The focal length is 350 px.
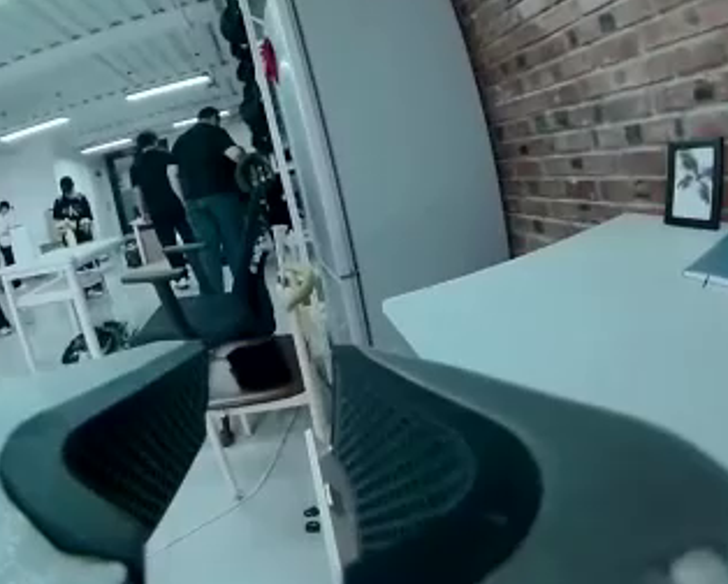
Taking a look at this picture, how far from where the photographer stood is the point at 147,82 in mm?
2823

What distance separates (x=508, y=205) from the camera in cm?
113.4

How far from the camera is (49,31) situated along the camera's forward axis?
1724 mm

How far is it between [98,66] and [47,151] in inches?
49.89

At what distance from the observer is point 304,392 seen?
99.7cm

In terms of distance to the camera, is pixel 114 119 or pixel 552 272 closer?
pixel 552 272

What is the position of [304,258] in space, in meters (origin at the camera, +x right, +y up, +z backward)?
(-0.241, 0.134, -1.452)

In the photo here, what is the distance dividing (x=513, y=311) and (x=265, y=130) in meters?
1.224

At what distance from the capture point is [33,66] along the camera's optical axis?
6.488ft

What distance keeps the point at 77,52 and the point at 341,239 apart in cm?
357.5

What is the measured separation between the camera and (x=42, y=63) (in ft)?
6.586

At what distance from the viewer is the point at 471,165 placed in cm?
99.6

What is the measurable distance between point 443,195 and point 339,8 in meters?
0.606

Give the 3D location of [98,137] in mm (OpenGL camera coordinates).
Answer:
(-2966, 1600, -2931)

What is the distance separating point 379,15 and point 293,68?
0.986ft

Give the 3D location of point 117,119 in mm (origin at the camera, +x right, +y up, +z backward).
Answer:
(-2720, 1809, -2917)

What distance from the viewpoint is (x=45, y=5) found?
1.389m

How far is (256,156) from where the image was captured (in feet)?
4.212

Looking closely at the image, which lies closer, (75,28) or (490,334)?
(490,334)

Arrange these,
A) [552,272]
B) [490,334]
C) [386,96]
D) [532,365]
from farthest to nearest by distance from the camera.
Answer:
[386,96], [552,272], [490,334], [532,365]

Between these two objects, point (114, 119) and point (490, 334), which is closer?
point (490, 334)

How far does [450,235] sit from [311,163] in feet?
1.488

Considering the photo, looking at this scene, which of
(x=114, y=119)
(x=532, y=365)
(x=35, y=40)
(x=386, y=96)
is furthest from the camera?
(x=114, y=119)
